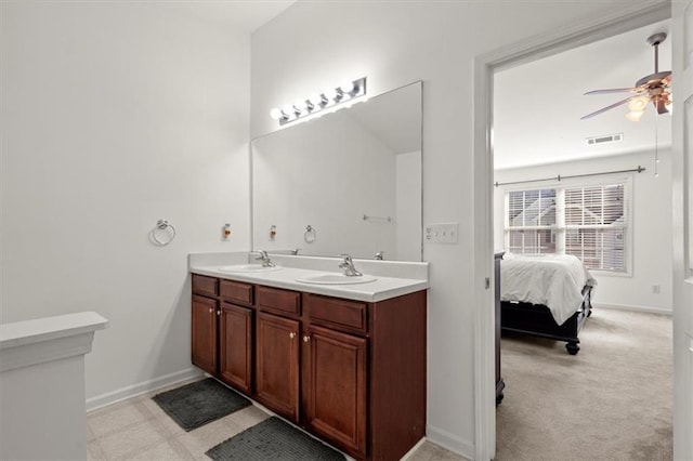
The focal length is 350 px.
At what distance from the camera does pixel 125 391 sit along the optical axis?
7.88 ft

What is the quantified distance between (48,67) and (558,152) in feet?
19.9

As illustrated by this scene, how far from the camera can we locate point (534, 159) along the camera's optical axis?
5938 millimetres

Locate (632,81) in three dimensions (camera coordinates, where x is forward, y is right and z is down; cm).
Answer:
(319, 258, -134)

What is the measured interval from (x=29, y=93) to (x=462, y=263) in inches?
104

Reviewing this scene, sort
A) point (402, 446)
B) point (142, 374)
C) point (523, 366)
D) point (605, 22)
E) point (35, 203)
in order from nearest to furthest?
point (605, 22)
point (402, 446)
point (35, 203)
point (142, 374)
point (523, 366)

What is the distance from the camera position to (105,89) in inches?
92.3

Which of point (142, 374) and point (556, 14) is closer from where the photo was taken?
point (556, 14)

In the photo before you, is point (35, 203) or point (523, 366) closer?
point (35, 203)

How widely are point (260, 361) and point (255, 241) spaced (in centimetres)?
120

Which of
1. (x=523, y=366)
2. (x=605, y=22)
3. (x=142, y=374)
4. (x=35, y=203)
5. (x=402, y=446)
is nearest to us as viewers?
(x=605, y=22)

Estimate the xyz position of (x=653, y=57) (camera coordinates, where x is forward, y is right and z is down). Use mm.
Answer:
(2721, 2356, -1325)

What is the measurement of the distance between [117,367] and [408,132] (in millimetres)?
2436

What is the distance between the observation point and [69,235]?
2.19 m

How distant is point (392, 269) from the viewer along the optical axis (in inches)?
81.8

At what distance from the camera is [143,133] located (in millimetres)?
2506

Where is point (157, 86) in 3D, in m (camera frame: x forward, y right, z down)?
(2.58, -1.37, -1.05)

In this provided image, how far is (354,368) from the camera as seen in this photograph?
1598 millimetres

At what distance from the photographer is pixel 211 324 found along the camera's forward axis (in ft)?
8.28

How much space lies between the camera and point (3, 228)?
1970 millimetres

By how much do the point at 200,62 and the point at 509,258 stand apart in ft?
12.6

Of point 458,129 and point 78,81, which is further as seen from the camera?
point 78,81

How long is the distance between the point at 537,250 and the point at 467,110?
5.44 meters
